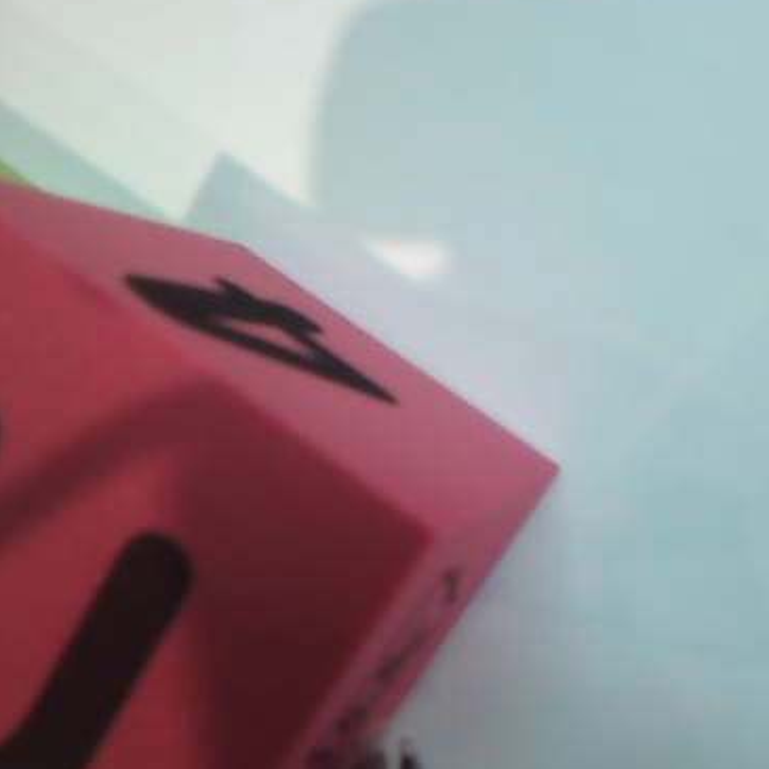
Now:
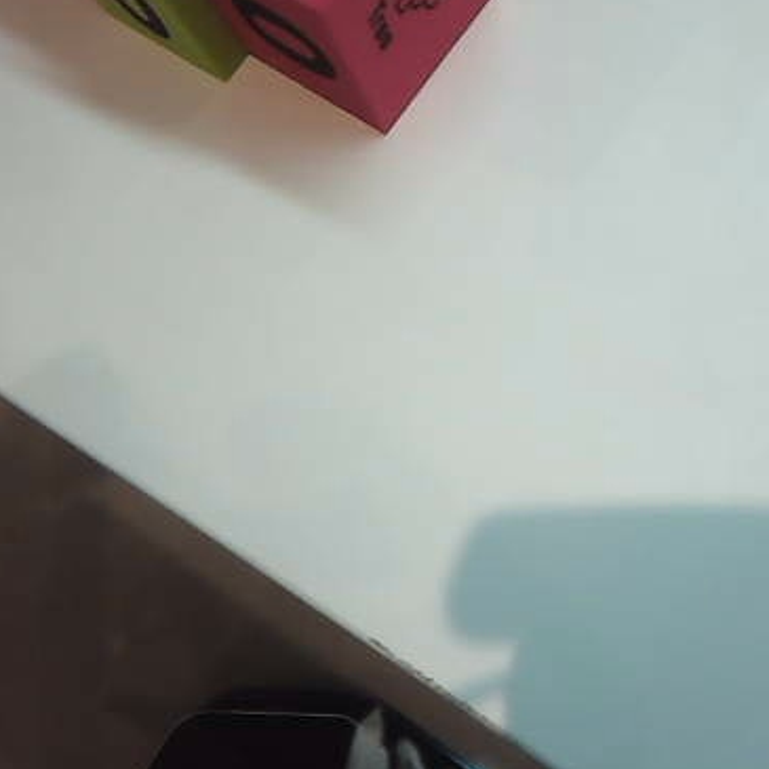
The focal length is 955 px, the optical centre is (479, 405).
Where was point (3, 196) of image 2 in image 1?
out of view
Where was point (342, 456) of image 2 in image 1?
out of view
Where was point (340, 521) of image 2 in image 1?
out of view
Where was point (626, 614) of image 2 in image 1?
out of view
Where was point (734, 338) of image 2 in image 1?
out of view
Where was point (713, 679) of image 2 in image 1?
out of view
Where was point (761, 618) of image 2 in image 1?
out of view
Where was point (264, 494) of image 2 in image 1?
out of view
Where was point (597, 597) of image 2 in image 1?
out of view
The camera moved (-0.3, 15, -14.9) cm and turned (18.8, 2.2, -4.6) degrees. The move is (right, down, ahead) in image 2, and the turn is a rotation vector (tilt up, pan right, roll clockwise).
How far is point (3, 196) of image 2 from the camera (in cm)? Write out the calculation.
In image 1: out of view, so can't triangulate
Depth by eye ≈ 27.2 cm
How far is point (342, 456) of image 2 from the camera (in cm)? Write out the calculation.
In image 1: out of view, so can't triangulate
Depth by eye ≈ 22.7 cm
